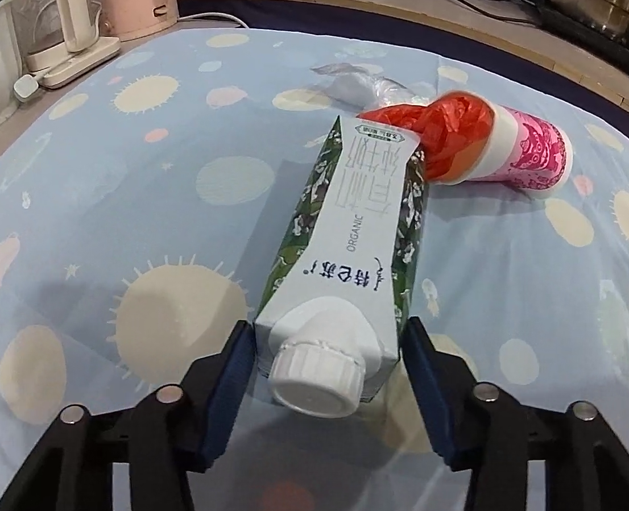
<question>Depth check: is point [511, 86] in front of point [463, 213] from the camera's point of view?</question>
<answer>No</answer>
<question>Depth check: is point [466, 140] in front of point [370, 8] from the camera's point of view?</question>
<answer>Yes</answer>
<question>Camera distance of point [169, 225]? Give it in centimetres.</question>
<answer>I'd estimate 17.8 cm.</answer>
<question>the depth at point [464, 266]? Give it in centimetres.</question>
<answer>The camera is 17.0 cm from point [464, 266].</answer>
